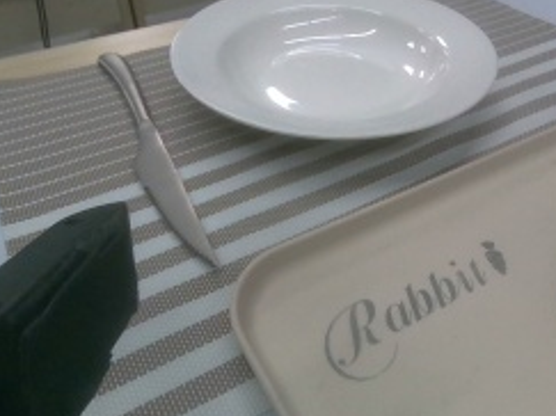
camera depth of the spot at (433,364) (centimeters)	19
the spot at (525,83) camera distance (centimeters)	35
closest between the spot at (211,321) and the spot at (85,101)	spot at (211,321)
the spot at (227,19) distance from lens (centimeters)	36
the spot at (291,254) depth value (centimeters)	23
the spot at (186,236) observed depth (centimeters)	24
